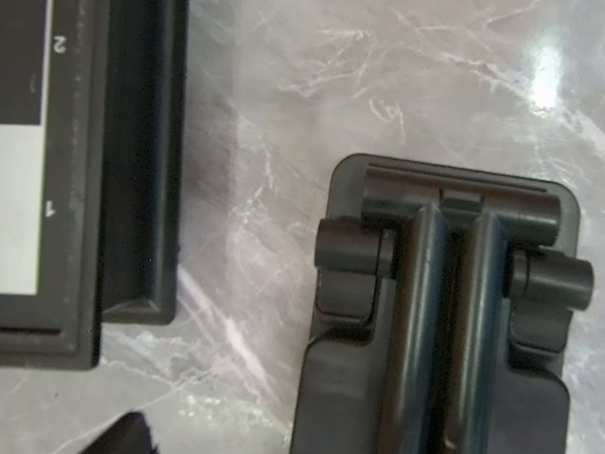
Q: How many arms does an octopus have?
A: An octopus has eight arms.
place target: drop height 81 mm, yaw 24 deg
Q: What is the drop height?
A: 81 mm
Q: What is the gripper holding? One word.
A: Nothing
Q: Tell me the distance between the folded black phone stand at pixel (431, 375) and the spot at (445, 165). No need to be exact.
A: 55 mm
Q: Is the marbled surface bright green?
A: No, the marbled surface is grey.
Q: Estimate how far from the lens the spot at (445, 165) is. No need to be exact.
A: 137 mm
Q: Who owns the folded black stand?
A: I can't tell who owns it from the photo.
